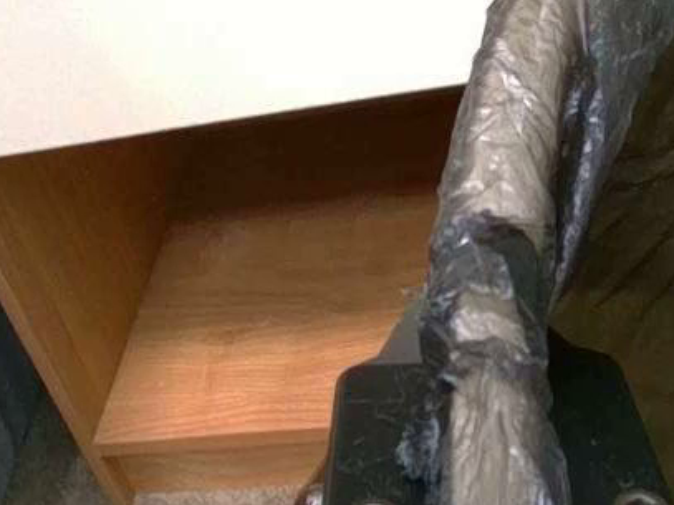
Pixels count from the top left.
(1) how far between the point at (75, 118) and the point at (161, 378)
Measure in cm.
Solution: 22.6
(2) Need depth of the point at (187, 19) from the camera. Measure in cm.
Solution: 43.8
(3) Is the point at (161, 378) or is the point at (568, 121) the farther one from the camera?
Solution: point at (161, 378)
(4) Could you tell me how far apart the point at (358, 171) and the point at (22, 57) really are, in cm?
Solution: 33.5
(5) How much distance separates the camera from the point at (224, 426), in cm?
Solution: 61.6
(6) Give the depth of the point at (22, 57) relative to the camera. Measure in cm.
Solution: 46.6
